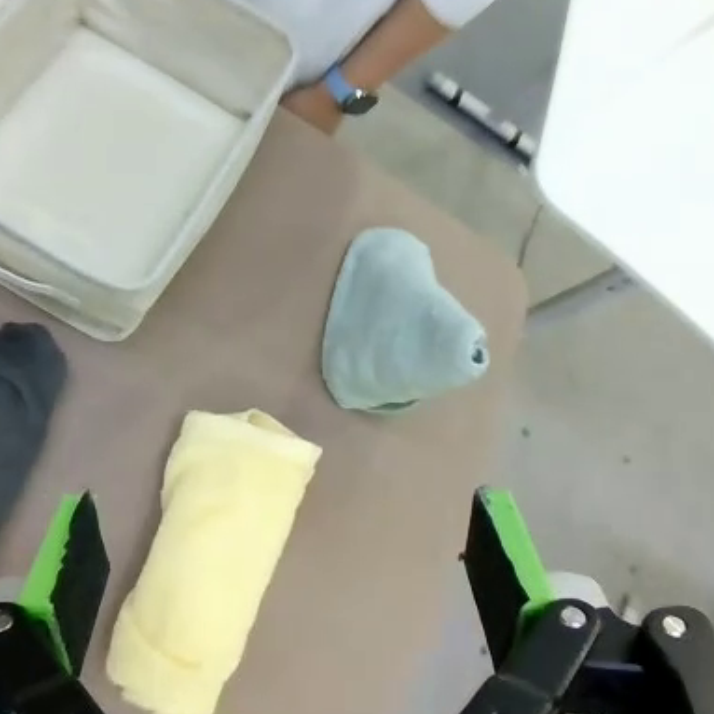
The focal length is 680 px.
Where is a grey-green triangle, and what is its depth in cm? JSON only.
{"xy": [396, 327], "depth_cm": 51.5}
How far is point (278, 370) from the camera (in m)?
0.60
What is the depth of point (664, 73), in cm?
107.4
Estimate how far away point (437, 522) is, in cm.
61.2
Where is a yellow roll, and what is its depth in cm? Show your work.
Pixel: (209, 554)
Opposite edges: (151, 542), (266, 588)
Apparent size = √((266 - 151)² + (588 - 542)²) = 124 px
True size ≈ 9.0 cm
Distance from the camera = focal length · true size / apparent size = 680 · 9.0 / 124 = 49.4 cm
